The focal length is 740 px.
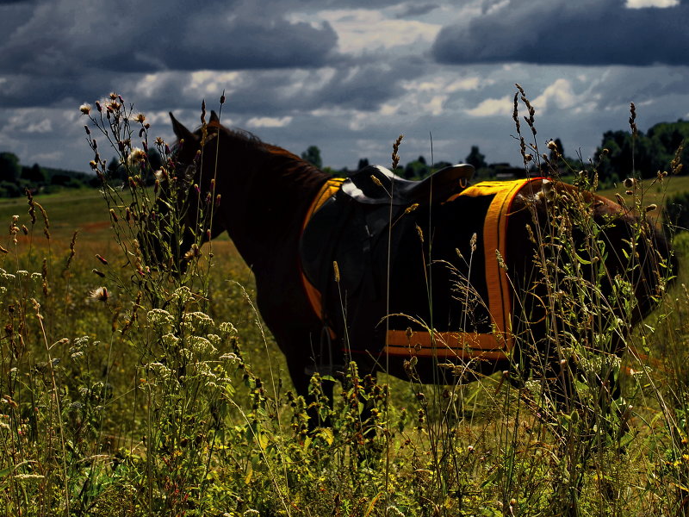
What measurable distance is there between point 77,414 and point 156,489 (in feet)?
2.47

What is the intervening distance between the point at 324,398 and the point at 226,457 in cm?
57

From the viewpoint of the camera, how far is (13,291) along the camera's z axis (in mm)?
4925

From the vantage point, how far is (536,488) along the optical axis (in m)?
2.29

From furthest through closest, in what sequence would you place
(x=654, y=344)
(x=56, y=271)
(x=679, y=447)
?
(x=56, y=271), (x=654, y=344), (x=679, y=447)

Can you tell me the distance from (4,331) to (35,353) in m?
3.59

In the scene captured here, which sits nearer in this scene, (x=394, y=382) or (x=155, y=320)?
(x=155, y=320)

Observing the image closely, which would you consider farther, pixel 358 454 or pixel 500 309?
pixel 500 309

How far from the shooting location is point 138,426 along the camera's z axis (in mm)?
4952

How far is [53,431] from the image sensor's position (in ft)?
8.84

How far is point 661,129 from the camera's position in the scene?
28108mm

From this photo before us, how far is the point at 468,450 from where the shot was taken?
2.48m

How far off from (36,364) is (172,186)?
1.01m

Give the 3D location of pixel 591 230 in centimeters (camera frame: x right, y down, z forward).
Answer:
(74, -8, 218)

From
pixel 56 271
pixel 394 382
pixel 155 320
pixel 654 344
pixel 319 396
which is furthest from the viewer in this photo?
pixel 56 271

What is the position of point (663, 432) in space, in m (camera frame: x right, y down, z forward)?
(1.21, 0.66, 2.72)

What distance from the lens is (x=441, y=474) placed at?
226 cm

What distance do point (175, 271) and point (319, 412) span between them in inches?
46.2

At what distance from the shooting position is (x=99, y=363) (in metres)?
5.84

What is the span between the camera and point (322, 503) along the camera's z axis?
267 cm

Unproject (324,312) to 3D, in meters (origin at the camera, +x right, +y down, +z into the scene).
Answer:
(-0.12, 0.32, 4.39)

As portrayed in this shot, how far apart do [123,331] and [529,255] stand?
219 cm

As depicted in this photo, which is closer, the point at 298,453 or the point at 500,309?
the point at 298,453
